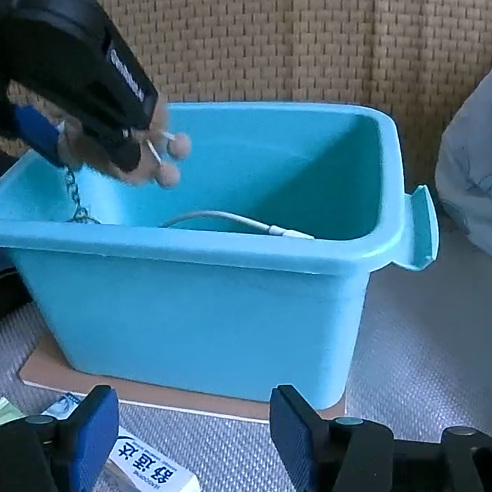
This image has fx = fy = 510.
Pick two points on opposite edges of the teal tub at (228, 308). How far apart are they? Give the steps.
Actual size ~ 21.1 cm
Opposite edges: (184, 388), (220, 103)
Size in pixels = sqrt((220 - 184)**2 + (388 - 103)**2) = 287 px
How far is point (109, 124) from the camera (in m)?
0.215
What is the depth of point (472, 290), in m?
0.377
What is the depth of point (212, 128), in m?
0.383
